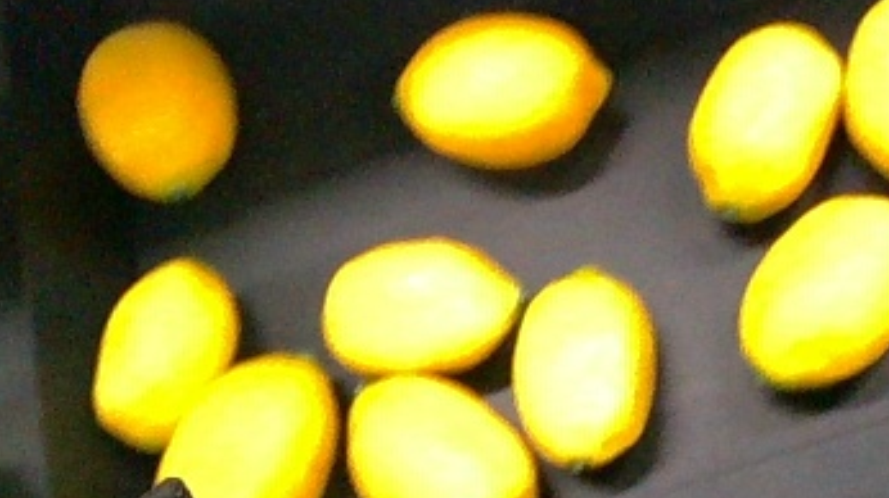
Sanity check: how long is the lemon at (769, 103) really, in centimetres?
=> 8.1
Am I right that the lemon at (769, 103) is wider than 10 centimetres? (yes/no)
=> No
